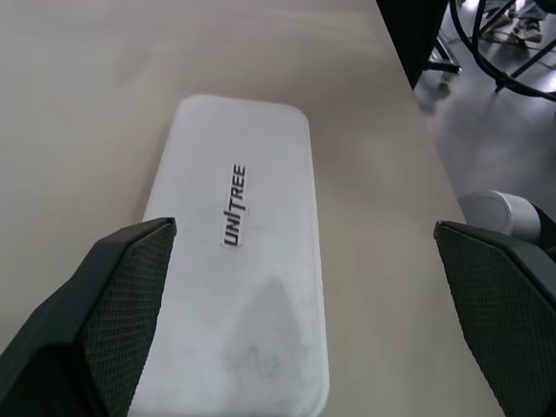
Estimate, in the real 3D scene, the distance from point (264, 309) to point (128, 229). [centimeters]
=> approx 9 cm
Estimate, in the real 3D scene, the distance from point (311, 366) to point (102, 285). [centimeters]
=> approx 11 cm
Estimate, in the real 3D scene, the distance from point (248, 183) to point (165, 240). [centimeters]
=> approx 11 cm
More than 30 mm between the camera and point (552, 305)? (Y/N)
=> Y.
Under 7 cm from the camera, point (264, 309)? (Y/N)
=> N.
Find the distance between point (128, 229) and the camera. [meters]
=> I'd estimate 0.09 m.
